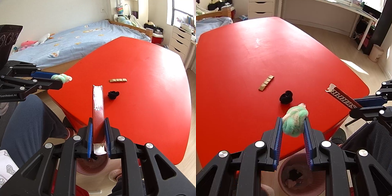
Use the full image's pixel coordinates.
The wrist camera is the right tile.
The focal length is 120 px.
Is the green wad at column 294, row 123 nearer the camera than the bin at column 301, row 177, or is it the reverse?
the green wad

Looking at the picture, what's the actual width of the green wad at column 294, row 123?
0.020 m

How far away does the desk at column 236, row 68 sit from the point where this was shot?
0.336 m

